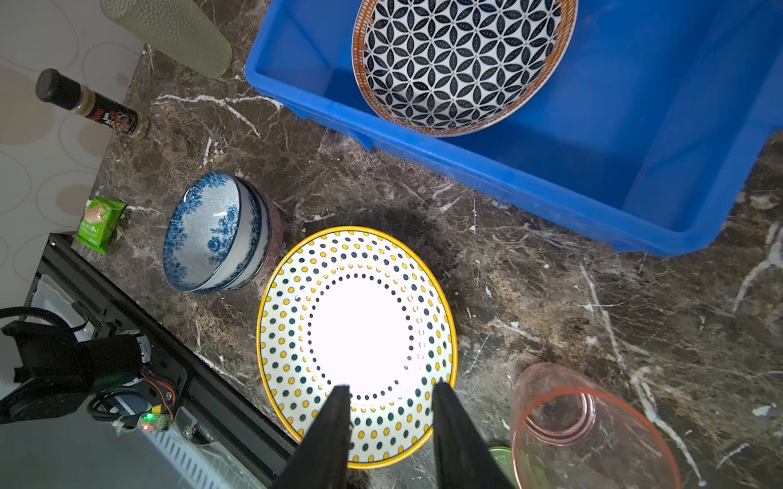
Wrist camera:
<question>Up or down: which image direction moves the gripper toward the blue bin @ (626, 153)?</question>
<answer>Up.</answer>
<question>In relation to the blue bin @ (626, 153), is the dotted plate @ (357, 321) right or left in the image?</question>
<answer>Left.</answer>
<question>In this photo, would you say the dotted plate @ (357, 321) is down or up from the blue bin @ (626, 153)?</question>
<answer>Down.</answer>
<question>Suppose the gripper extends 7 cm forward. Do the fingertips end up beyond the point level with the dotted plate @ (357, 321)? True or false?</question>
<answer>False.</answer>
